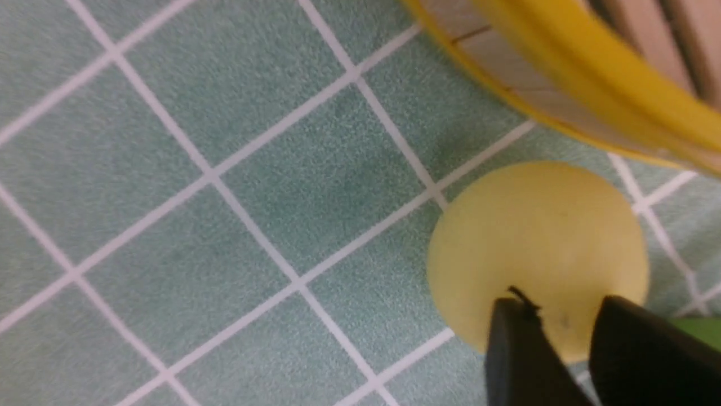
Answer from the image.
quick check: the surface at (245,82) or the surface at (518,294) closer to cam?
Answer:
the surface at (518,294)
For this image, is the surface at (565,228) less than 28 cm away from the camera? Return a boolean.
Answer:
true
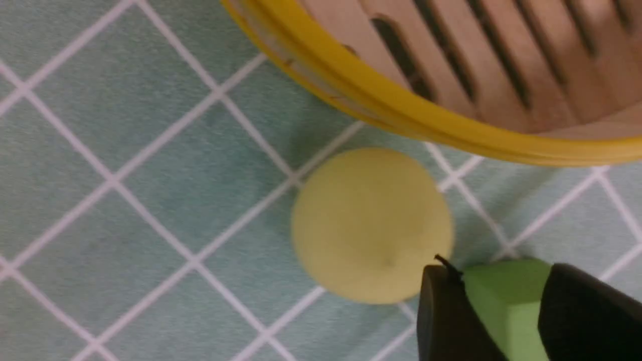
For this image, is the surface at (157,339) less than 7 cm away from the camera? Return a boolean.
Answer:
false
